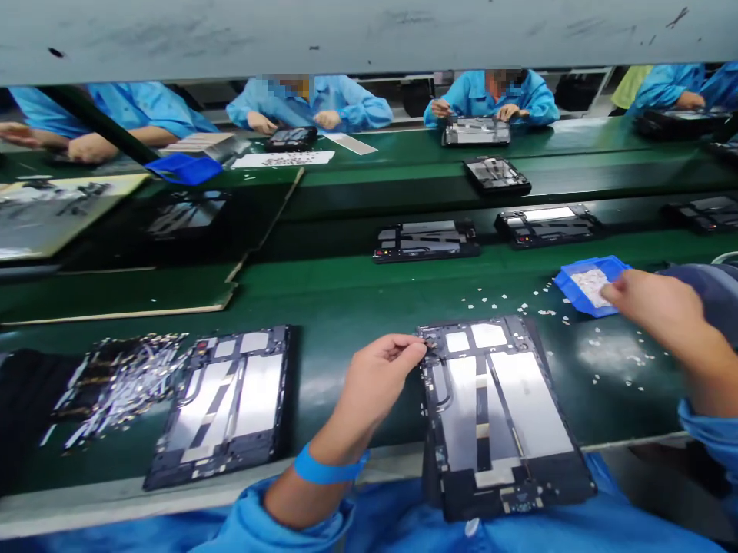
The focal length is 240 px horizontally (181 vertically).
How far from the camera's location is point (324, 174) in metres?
0.91

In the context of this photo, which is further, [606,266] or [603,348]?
[606,266]

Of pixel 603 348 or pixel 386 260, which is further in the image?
pixel 386 260

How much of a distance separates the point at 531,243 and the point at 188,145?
1.20 meters

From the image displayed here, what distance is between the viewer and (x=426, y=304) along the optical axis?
1.562ft

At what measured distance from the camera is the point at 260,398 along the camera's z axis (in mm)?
443

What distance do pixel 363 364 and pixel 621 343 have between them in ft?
1.45

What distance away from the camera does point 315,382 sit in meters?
0.47

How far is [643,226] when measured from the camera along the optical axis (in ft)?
1.42

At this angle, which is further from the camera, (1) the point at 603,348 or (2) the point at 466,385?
(1) the point at 603,348

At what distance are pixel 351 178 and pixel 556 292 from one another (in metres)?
0.78

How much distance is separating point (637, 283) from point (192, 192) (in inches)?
39.67

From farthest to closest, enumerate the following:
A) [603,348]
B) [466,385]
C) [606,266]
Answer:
[606,266] → [603,348] → [466,385]

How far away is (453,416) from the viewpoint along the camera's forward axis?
0.874ft

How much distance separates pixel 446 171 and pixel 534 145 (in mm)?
459

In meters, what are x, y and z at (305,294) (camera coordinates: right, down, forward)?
(-0.120, 0.048, 0.583)

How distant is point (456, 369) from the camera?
0.970ft

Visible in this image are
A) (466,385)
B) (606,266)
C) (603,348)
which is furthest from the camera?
(606,266)

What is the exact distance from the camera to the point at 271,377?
0.46m

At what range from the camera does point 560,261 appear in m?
0.46

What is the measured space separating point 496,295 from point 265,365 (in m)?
0.43

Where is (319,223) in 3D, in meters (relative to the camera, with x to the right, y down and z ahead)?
(-0.139, -0.216, 0.849)

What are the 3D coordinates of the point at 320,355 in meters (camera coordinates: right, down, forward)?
(-0.078, 0.186, 0.491)
